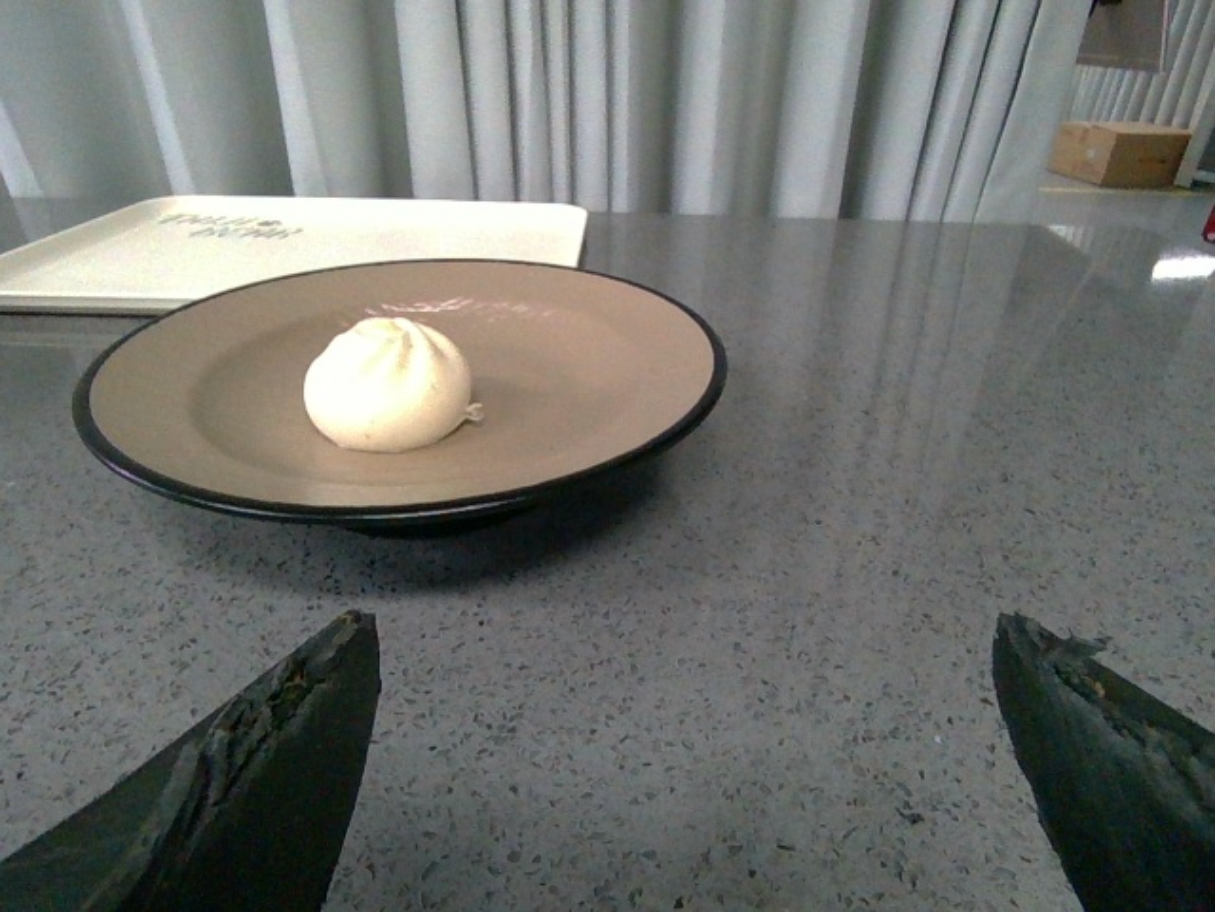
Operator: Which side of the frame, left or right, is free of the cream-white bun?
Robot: right
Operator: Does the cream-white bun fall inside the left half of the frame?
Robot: yes
